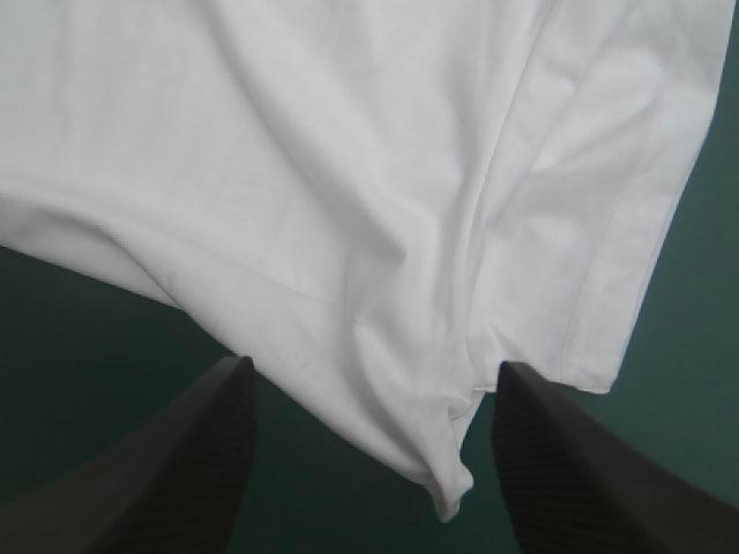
Q: distance from camera to the spot at 267,246 in millimeters?
A: 268 millimetres
Q: Which one is closer to the lens, the spot at 358,110 or the spot at 245,369, in this image?
A: The spot at 245,369
Q: Which is the far one, the spot at 618,380 or the spot at 31,479?
A: The spot at 31,479
Q: What is the depth value of the spot at 715,133 in millimeters?
A: 244 millimetres
